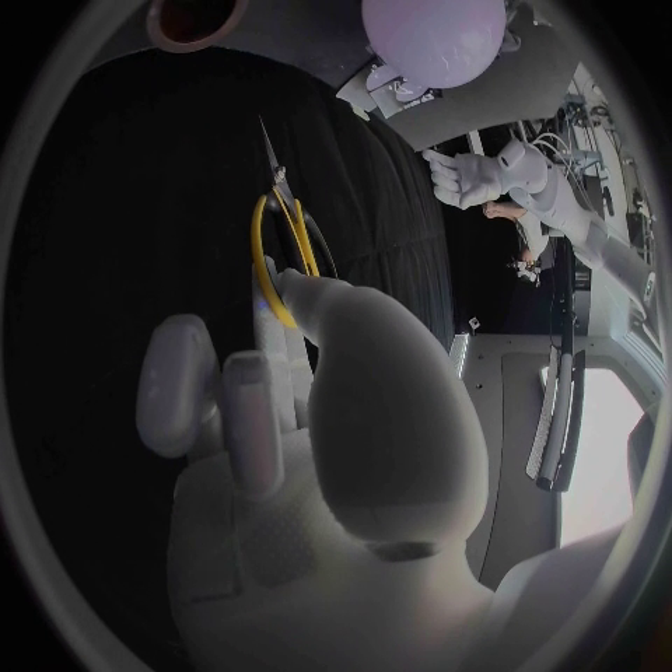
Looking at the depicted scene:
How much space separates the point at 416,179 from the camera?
141.6 cm

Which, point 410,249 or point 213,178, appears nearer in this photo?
point 213,178

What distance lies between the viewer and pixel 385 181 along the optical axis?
3.220ft

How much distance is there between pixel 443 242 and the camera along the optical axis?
2053 millimetres

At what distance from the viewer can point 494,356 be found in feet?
6.048

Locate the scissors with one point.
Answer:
(280, 226)

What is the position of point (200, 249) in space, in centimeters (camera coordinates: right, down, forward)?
(-31.8, -16.6, 37.8)

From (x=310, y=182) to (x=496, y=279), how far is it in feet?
8.683

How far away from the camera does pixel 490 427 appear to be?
1204 mm

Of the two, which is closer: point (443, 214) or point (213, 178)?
point (213, 178)

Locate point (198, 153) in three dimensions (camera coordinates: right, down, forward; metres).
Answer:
(-0.349, -0.382, 0.331)

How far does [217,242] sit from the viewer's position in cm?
40.6

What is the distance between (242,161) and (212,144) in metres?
0.100

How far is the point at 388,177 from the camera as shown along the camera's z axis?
100.9 cm

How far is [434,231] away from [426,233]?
0.377m

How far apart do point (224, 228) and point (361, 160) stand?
77.5 cm

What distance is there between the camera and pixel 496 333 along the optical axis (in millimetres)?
2143

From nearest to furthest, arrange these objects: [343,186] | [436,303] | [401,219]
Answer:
[343,186] < [401,219] < [436,303]
